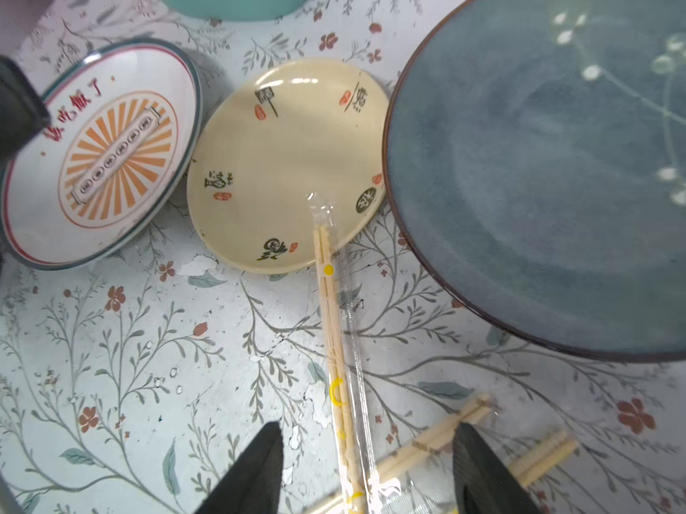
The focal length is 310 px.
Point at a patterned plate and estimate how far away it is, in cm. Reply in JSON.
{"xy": [120, 137], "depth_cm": 27.1}
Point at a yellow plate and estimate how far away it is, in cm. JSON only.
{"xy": [290, 141], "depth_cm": 23.0}
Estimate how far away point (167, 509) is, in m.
0.18
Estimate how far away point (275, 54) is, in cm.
26.0
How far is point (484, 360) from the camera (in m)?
0.16
